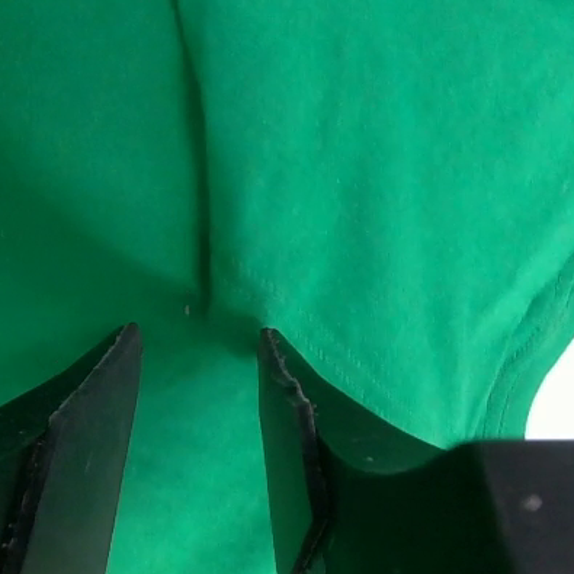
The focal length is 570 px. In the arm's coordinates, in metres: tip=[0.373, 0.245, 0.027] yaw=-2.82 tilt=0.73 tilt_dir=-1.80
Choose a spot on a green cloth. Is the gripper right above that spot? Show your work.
Green cloth: at (390, 143)
Going straight down, the gripper lands at: (191, 336)
Gap right in the image ≈ 0.055 m
Gap up in the image ≈ 0.050 m
Image right, in the arm's axes = (cos(yaw), sin(yaw)) = (cos(-2.82), sin(-2.82)) = (-0.949, -0.316)
Image up, in the arm's axes = (-sin(yaw), cos(yaw)) = (0.316, -0.949)
Move = gap right · image right + gap up · image up = 0.055 · (-0.949, -0.316) + 0.050 · (0.316, -0.949) = (-0.036, -0.065) m
Target = tip + move = (0.373, 0.245) + (-0.036, -0.065) = (0.337, 0.180) m
Distance to move = √((-0.036)² + (-0.065)²) = 0.074 m
Lined up (within 0.02 m)? 0.074 ≥ 0.02, so no
